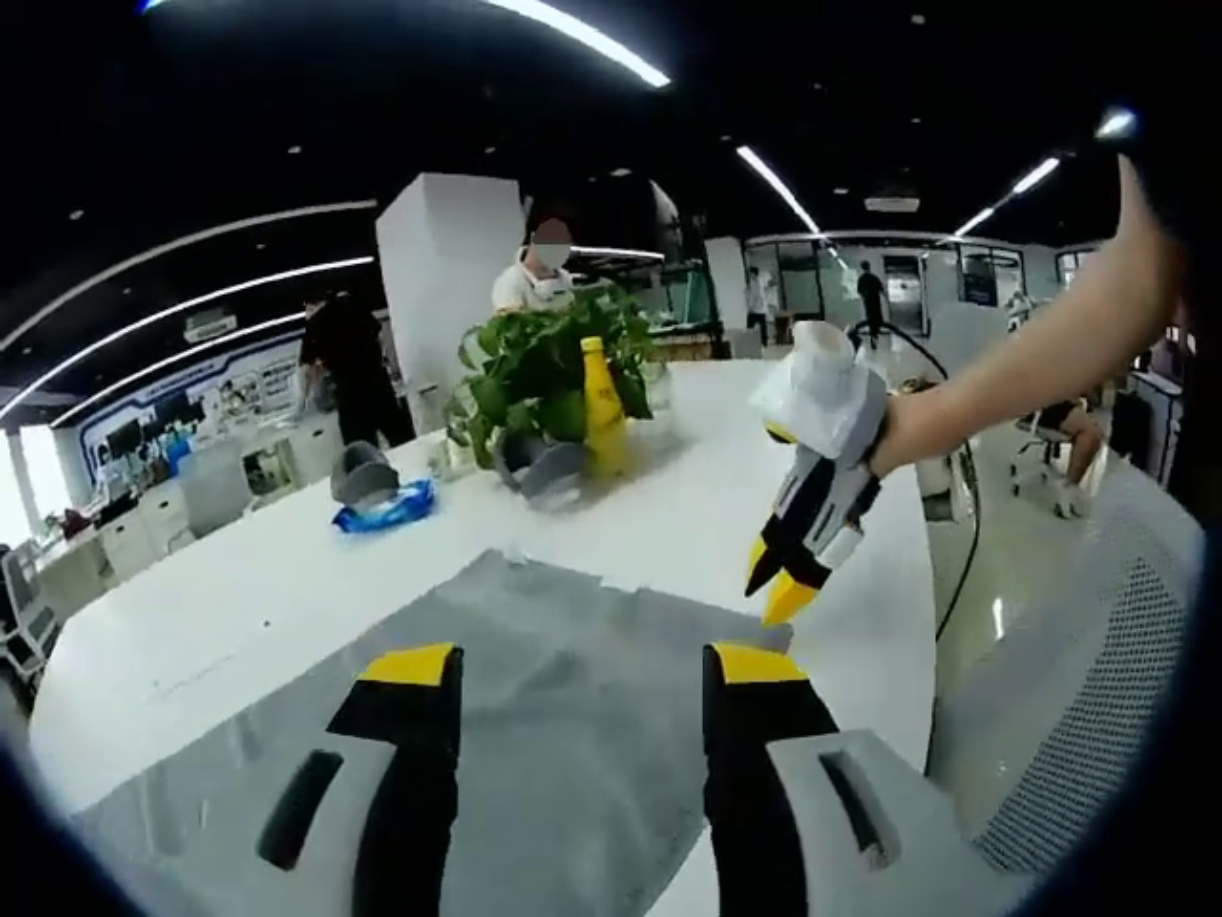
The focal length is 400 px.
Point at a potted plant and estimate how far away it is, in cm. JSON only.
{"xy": [520, 392], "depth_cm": 59.6}
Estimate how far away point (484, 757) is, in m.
0.200
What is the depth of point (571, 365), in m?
0.571
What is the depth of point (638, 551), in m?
0.418
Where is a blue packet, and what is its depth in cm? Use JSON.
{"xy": [413, 501], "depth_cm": 57.6}
